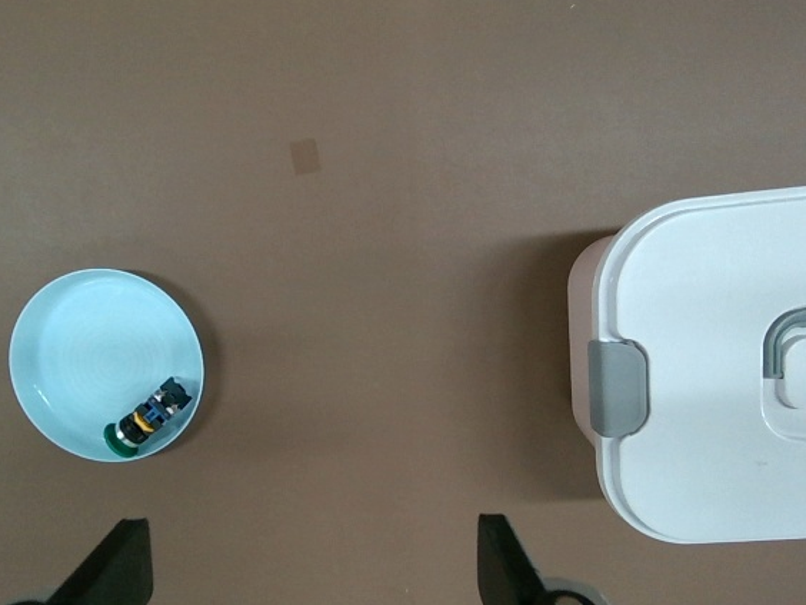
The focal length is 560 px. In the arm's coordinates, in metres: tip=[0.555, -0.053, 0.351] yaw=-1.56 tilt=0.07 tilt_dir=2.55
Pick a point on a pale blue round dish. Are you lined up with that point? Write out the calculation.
Pale blue round dish: at (99, 338)
Spot straight below the gripper: (358, 325)
Offset right in the image ≈ -0.250 m
Offset up in the image ≈ -0.008 m
Image right, in the arm's axes = (cos(yaw), sin(yaw)) = (cos(-1.56), sin(-1.56)) = (0.011, -1.000)
Image up, in the arm's axes = (-sin(yaw), cos(yaw)) = (1.000, 0.011)
Move = offset right * image right + offset up * image up = -0.250 * (0.011, -1.000) + (-0.008) * (1.000, 0.011) = (-0.011, 0.250) m
Target = tip + move = (0.555, -0.053) + (-0.011, 0.250) = (0.544, 0.197) m
Distance to move = sqrt((-0.011)^2 + 0.250^2) = 0.250 m
Lined up (within 0.02 m)? 0.250 >= 0.02, so no
